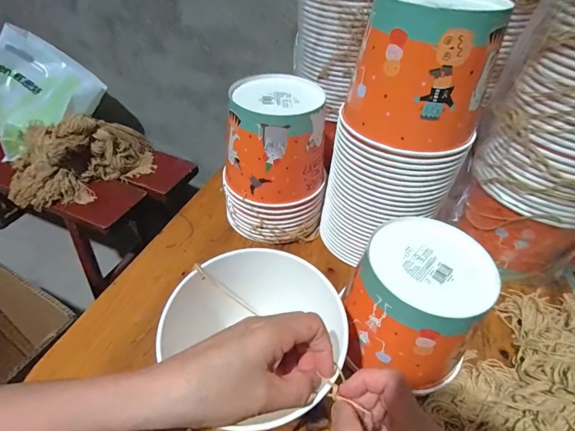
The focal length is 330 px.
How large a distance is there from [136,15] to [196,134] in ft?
1.19

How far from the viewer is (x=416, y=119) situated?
1.118 ft

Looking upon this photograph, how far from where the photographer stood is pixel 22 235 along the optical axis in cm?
155.6

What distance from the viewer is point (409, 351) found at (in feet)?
1.07

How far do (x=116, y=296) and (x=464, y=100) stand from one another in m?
0.48

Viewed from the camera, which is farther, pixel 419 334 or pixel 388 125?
pixel 388 125

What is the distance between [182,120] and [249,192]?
74.9 centimetres

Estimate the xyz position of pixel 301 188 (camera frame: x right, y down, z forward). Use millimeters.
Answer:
(19, -39, 475)

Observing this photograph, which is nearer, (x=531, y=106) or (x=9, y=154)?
(x=531, y=106)

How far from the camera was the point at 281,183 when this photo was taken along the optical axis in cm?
45.3

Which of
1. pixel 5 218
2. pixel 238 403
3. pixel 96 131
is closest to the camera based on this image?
pixel 238 403

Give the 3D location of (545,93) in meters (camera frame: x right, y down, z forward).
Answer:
(0.273, -0.129, 0.350)

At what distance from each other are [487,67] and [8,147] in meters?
1.13

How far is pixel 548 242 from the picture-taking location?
1.404ft

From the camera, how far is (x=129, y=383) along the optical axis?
20.9 centimetres

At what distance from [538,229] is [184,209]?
0.53 m

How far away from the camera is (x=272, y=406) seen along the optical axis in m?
0.22

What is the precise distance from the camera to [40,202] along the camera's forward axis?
839 mm

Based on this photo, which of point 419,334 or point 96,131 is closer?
point 419,334

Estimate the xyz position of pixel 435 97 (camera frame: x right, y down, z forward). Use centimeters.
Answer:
(14.6, -11.6, 32.4)

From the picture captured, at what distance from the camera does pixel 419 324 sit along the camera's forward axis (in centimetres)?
30.9

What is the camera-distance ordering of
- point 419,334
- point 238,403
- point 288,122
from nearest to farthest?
point 238,403, point 419,334, point 288,122

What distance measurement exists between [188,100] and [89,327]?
2.684 ft
